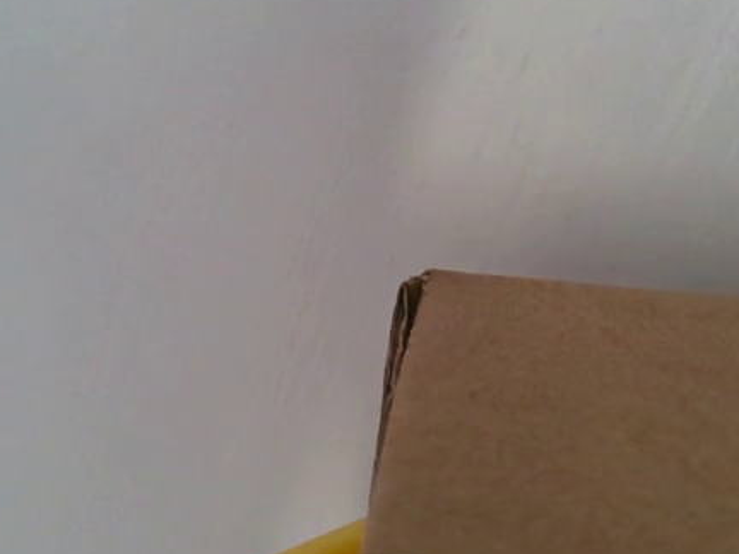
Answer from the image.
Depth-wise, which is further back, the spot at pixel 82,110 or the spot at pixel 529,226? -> spot at pixel 82,110
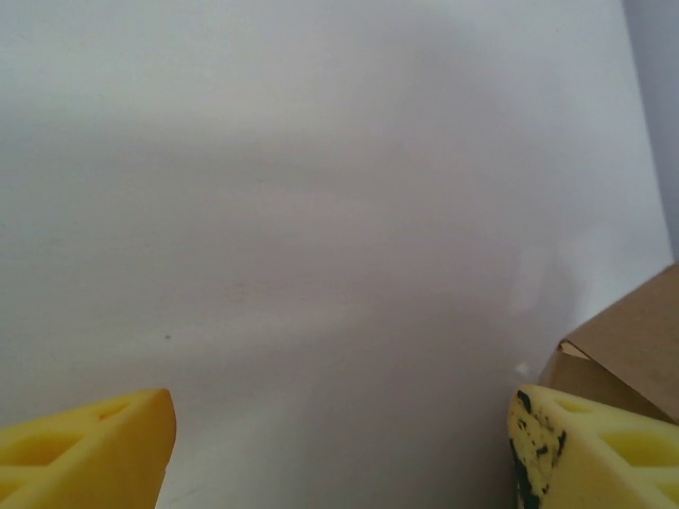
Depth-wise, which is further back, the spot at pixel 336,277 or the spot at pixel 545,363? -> spot at pixel 545,363
